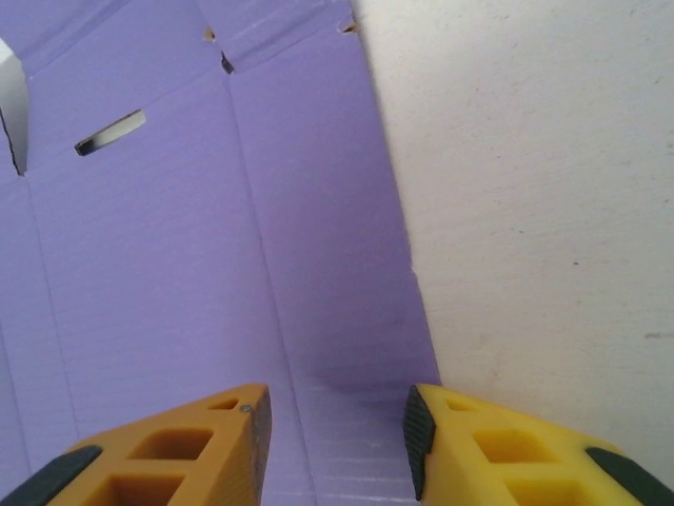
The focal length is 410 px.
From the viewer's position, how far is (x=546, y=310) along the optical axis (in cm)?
8.1

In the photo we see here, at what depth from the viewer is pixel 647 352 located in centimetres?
7.3

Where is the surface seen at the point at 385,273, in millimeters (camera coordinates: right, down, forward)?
(11, 5, 95)

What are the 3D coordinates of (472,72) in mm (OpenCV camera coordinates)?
(28, -38, 86)

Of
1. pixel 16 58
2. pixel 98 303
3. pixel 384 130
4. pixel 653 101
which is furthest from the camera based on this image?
pixel 16 58

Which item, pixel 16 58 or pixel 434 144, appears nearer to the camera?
pixel 434 144

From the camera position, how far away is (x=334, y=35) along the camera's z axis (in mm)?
99

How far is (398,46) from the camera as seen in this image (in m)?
0.094

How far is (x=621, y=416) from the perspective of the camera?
75mm

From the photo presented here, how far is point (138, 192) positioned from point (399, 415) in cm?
10.7

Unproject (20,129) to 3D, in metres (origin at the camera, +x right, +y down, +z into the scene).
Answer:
(-0.136, -0.052, 0.173)

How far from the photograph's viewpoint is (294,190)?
0.346 ft

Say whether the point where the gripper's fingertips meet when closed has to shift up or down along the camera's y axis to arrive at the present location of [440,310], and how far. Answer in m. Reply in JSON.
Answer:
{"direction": "up", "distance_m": 0.023}

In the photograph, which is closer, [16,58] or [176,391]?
[176,391]

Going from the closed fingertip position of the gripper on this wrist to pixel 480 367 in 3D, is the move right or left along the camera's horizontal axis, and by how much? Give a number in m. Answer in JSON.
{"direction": "right", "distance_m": 0.029}

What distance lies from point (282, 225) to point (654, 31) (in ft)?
0.278

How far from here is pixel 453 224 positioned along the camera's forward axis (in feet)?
0.292

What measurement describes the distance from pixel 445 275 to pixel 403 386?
2.7cm

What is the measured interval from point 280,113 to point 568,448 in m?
0.095

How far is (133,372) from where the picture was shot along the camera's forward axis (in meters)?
0.140

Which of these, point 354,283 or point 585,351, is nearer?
point 585,351

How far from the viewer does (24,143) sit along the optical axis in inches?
6.76

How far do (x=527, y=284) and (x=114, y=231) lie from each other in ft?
0.432

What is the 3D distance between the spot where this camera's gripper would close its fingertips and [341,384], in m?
0.008

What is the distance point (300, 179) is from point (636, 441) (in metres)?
0.088

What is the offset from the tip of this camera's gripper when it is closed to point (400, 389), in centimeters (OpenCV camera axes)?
(1.3, -0.4, 0.0)

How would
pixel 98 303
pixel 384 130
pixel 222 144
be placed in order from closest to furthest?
1. pixel 384 130
2. pixel 222 144
3. pixel 98 303
